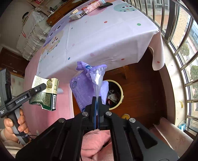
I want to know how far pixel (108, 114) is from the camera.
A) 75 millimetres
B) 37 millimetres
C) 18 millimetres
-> A) 75 millimetres
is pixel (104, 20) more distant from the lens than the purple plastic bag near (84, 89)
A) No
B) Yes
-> B) Yes
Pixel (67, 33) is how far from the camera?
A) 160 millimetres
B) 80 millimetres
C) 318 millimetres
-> C) 318 millimetres
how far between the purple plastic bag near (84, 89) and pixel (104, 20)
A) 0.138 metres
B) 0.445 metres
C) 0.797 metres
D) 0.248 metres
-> D) 0.248 metres
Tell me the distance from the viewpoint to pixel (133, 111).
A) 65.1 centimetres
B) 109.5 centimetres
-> A) 65.1 centimetres
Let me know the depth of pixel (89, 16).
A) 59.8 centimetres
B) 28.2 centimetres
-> B) 28.2 centimetres
